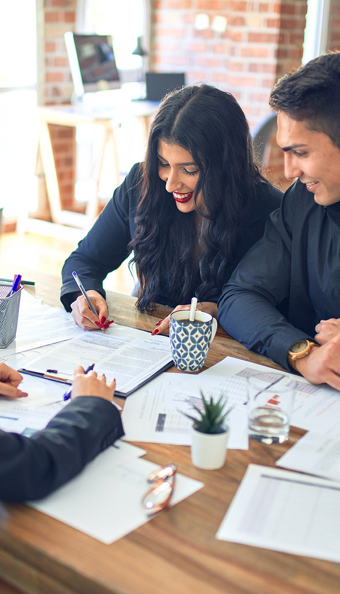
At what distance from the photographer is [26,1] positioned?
4250 millimetres

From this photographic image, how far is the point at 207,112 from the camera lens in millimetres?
1554

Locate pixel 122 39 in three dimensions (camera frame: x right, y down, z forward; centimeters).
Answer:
(-41, -221, 507)

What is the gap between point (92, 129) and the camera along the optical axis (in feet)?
16.5

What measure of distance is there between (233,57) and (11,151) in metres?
1.93

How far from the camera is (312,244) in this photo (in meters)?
1.49

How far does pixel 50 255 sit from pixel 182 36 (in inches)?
96.0

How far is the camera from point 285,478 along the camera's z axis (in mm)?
846

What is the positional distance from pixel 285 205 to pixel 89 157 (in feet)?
13.0

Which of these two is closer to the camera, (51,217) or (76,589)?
(76,589)

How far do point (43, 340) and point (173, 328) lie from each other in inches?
12.6

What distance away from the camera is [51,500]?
0.79m

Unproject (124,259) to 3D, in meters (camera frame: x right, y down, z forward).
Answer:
(-0.15, -0.12, 1.93)

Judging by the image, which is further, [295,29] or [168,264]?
[295,29]

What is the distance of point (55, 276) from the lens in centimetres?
178

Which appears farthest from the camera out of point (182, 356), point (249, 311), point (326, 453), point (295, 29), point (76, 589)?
point (295, 29)

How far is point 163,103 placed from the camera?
1.63 meters

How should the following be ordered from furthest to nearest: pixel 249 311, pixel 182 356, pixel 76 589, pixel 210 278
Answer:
pixel 210 278, pixel 249 311, pixel 182 356, pixel 76 589

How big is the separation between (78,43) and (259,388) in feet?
12.8

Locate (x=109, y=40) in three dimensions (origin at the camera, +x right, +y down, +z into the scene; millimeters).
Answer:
(-461, -1959, 4508)

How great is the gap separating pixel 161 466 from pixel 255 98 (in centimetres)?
434

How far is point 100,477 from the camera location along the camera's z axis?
84cm

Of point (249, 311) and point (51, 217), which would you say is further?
point (51, 217)
